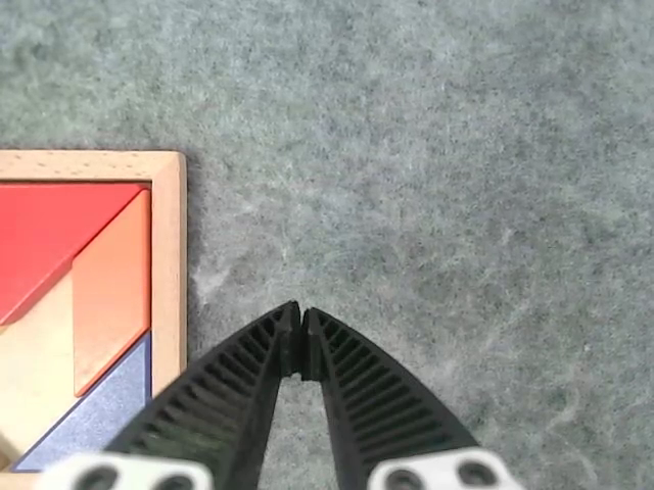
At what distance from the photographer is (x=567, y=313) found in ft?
0.575

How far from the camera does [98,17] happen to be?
0.556 feet

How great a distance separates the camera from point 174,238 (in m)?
0.161

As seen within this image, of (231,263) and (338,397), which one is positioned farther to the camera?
(231,263)

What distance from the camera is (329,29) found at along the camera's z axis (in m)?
0.173

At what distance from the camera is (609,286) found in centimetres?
17.6

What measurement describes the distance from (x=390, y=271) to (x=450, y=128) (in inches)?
2.32

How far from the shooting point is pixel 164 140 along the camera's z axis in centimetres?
17.0

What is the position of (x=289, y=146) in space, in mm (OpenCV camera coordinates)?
(-18, -37, 172)

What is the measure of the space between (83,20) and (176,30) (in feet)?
0.112

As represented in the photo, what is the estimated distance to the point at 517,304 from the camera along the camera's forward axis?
0.174 m

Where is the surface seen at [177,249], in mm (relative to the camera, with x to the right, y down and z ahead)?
(-56, 1, 161)

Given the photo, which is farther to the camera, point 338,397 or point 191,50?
point 191,50

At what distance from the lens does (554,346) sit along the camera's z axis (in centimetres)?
17.4

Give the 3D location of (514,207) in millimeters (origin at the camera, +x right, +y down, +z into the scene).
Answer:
(67, -14, 176)

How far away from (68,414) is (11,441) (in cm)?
2.7

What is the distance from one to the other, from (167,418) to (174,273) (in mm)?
81

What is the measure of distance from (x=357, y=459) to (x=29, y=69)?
0.178 meters

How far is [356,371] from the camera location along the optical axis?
0.342 ft

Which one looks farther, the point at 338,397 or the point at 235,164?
the point at 235,164

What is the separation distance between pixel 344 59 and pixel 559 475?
0.176 m
